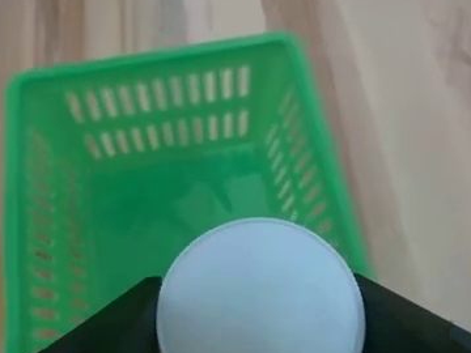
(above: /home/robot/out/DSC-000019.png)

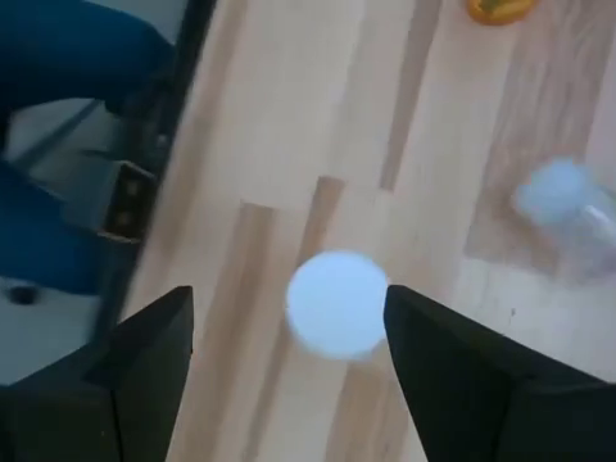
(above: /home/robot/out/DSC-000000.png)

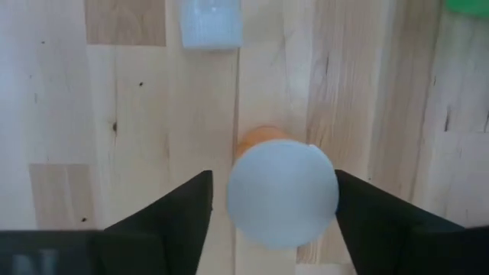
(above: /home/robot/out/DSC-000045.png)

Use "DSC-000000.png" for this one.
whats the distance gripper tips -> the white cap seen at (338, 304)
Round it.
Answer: About 6 centimeters.
